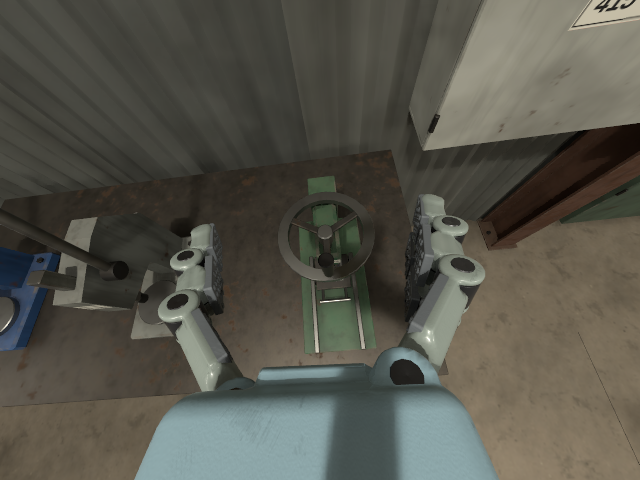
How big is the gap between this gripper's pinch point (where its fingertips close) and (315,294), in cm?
50.0

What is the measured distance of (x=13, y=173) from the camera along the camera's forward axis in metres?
0.913

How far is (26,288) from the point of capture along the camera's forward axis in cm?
71.2

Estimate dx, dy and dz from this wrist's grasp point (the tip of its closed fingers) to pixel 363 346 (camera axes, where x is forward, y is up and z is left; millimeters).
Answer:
(417, -262, -108)

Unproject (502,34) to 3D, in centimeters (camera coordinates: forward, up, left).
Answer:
(42.5, 37.4, -33.2)

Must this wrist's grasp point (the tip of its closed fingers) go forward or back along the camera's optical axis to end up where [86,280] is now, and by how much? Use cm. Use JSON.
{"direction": "forward", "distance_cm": 28.9}

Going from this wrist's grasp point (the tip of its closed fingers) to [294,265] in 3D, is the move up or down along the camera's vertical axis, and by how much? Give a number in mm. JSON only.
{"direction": "down", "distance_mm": 48}

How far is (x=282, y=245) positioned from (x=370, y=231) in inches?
6.02

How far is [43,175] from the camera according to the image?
3.007ft

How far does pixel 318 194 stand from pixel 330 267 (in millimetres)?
173

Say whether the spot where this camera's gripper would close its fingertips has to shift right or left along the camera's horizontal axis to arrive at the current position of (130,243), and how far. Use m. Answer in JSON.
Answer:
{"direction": "left", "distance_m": 0.433}

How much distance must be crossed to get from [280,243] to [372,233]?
15.9 centimetres

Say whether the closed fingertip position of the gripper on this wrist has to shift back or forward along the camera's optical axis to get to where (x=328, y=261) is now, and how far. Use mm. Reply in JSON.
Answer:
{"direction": "forward", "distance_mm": 167}

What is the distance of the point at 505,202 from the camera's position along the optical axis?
1.364 m

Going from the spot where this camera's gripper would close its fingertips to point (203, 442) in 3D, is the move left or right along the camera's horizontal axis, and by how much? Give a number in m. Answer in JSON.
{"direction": "left", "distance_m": 0.019}

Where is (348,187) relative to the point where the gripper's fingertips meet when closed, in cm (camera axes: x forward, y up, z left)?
(63.6, 17.0, -9.9)

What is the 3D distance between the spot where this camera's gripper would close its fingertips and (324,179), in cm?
38.7

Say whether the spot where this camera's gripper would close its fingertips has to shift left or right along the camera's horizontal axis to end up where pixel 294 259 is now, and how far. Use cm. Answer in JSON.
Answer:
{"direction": "left", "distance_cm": 4.0}

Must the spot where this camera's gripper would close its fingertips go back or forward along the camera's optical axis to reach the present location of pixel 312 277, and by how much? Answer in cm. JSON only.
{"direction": "forward", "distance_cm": 23.1}

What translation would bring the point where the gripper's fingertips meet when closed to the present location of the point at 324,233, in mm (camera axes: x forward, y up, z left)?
(254, 5, -11)
